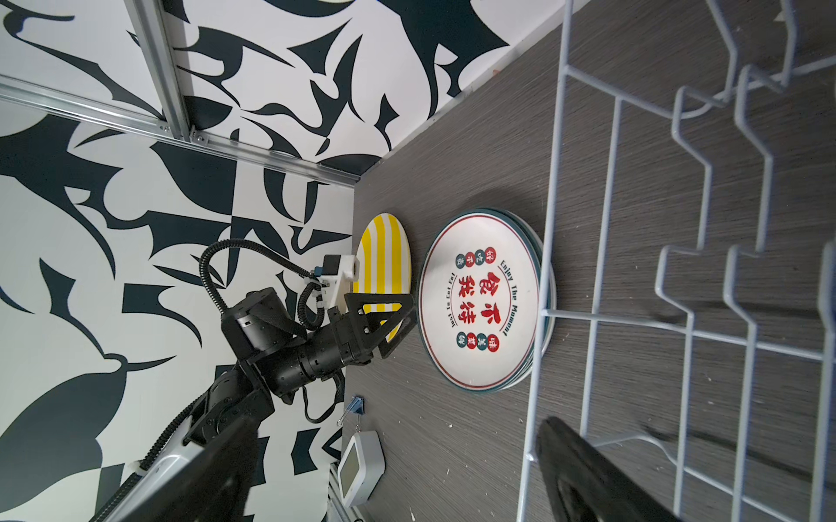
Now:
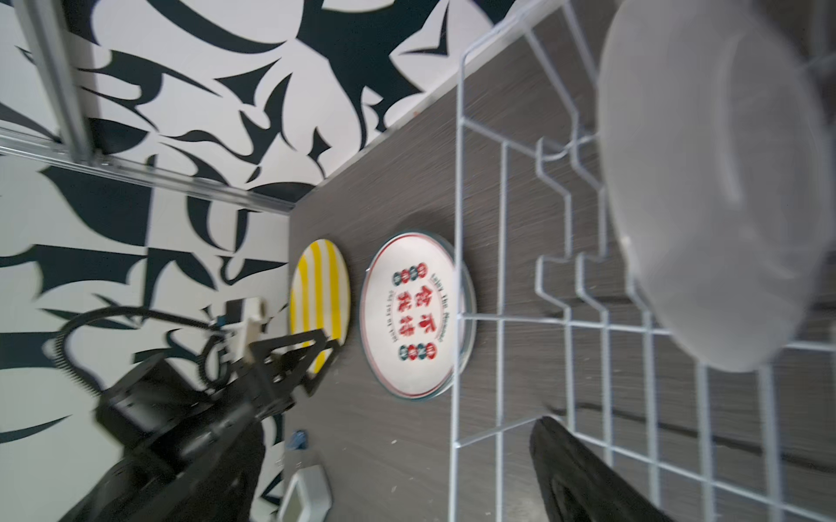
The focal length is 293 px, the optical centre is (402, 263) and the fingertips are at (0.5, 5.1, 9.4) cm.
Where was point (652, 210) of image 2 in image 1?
out of view
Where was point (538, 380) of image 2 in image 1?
[634, 394]
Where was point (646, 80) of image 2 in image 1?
out of view
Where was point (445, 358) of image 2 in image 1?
[510, 353]
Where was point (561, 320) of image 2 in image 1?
[680, 327]
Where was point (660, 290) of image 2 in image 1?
out of view
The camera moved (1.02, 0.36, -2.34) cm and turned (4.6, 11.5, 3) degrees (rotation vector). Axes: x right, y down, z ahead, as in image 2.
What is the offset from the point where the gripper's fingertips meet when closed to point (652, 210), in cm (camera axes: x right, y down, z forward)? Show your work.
Match in image 1: out of view, so can't triangulate
Estimated depth ≈ 10.6 cm
Right of the camera = (x − centre x) × depth / focal length = (652 − 402) × 10.6 / 293 = 9.0 cm
Down from the camera = (y − centre y) × depth / focal length = (210 − 263) × 10.6 / 293 = -1.9 cm
From the fingertips = (right, down, depth) − fingertips = (9.0, -1.9, 10.6) − (0.5, 5.1, 9.4) = (8.5, -7.0, 1.2) cm
Would the fingertips close on that exact spot? no
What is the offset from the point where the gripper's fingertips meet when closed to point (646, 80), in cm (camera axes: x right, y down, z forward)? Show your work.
Match in image 1: out of view, so can't triangulate
Estimated depth ≈ 10.7 cm
Right of the camera ≈ 8.9 cm
Down from the camera ≈ -6.3 cm
From the fingertips = (right, down, depth) − fingertips = (8.9, -6.3, 10.7) − (0.5, 5.1, 9.4) = (8.4, -11.4, 1.3) cm
Would the fingertips close on that exact spot? no
